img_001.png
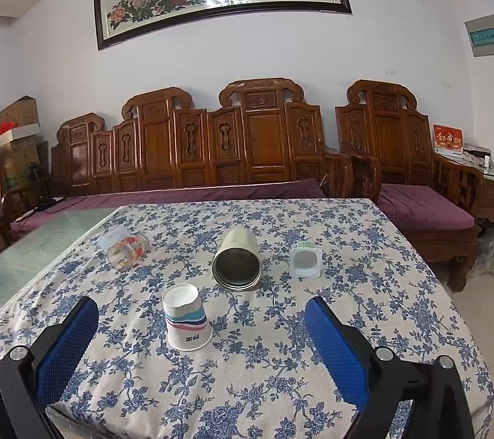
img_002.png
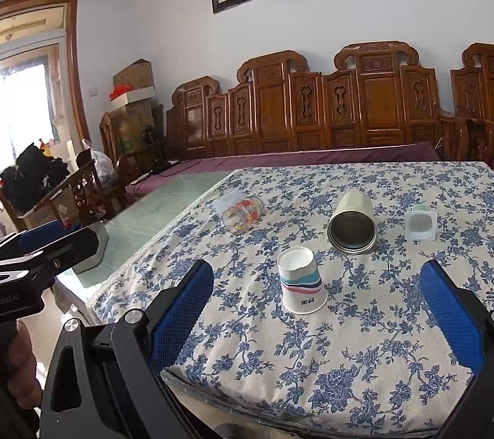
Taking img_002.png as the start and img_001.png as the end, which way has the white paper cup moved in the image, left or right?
left
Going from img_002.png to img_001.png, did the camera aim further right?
yes
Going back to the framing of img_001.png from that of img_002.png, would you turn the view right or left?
right
